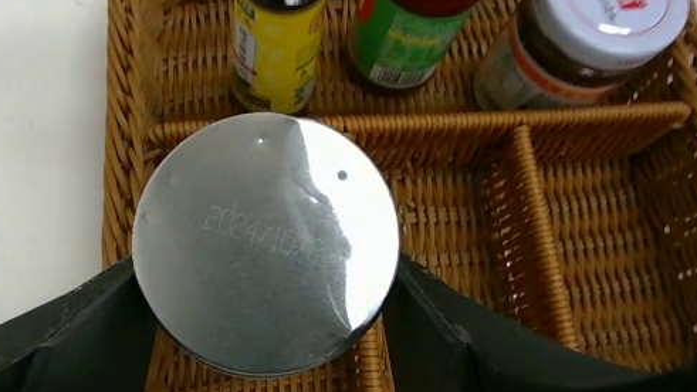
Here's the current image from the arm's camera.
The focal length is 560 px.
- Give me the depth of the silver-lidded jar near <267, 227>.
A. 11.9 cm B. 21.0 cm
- A
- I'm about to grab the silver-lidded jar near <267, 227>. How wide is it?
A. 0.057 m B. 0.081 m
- A
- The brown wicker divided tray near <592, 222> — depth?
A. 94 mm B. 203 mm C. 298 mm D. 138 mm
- C
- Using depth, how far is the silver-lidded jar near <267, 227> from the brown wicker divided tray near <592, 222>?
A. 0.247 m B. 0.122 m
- A
